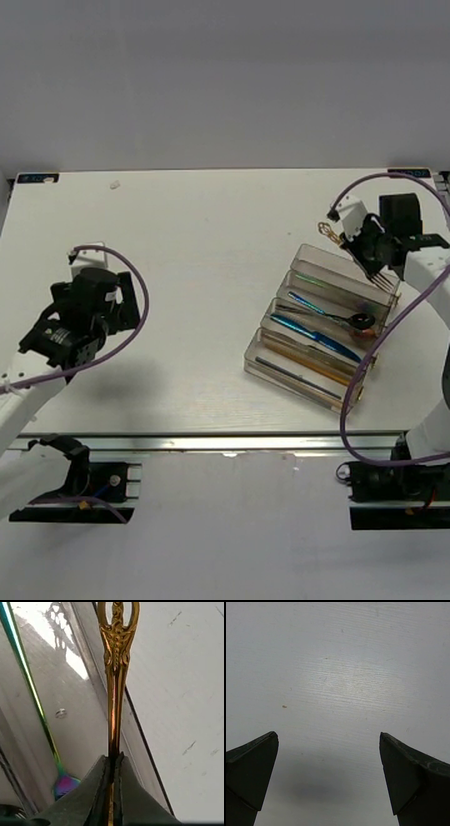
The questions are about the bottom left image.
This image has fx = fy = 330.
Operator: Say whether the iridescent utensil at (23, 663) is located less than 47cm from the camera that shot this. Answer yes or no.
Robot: yes
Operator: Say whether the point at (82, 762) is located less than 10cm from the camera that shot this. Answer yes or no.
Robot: no
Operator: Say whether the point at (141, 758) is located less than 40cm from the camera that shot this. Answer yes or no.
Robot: yes
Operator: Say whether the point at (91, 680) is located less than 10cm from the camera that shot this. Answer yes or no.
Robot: no
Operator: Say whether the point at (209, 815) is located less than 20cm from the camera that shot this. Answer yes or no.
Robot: no
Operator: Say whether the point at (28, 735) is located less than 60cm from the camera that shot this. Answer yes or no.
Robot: yes
